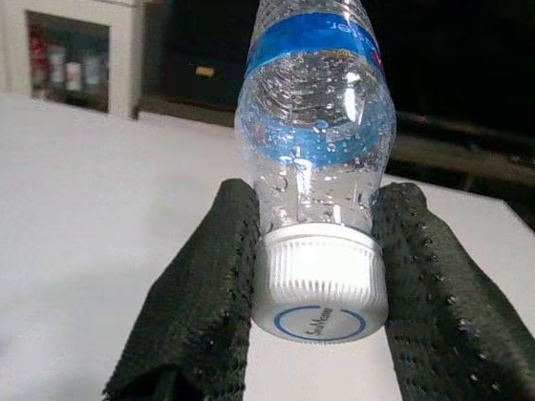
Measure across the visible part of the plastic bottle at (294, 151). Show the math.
Real size: about 4.5 cm
Opposite edges: (240, 151), (391, 151)
Size in the image = 391 - 240 = 151 px
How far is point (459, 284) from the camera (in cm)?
6.3
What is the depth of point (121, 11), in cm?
100.2
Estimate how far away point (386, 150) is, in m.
0.112
